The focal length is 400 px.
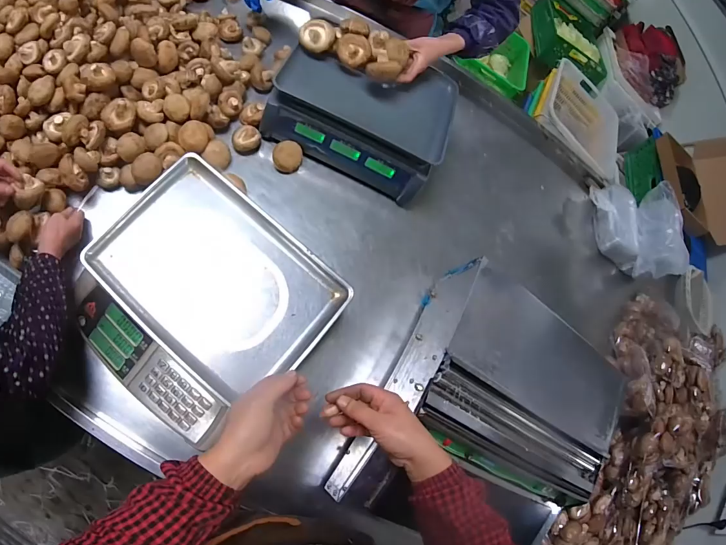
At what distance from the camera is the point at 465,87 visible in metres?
0.954

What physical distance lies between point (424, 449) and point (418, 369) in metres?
0.196

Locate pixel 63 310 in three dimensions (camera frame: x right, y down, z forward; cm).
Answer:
(-40.9, 6.3, 43.3)

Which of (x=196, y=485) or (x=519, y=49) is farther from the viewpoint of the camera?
(x=519, y=49)

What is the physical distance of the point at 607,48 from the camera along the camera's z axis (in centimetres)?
190.7

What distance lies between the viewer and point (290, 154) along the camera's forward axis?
2.313 ft

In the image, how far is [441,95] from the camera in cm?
74.9

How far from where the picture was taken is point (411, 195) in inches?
29.99

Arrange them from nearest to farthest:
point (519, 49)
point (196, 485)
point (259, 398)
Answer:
1. point (196, 485)
2. point (259, 398)
3. point (519, 49)

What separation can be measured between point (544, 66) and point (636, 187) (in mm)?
902

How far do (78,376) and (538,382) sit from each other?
2.560ft

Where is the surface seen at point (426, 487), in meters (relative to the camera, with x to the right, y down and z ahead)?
(0.084, 0.244, 0.405)

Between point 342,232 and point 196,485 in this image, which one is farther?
point 342,232

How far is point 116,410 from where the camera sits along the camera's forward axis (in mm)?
543

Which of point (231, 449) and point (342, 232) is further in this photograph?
point (342, 232)

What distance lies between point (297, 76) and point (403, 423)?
0.596 m

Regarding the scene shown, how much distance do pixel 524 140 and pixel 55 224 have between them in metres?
1.090

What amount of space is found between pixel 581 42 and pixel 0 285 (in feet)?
9.230

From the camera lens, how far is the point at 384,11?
33.15 inches

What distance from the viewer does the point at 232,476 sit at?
13.54 inches

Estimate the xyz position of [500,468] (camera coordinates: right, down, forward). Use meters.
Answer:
(0.257, 0.338, 0.604)

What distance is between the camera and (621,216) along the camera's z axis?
0.952m

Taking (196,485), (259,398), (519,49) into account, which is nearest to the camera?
(196,485)
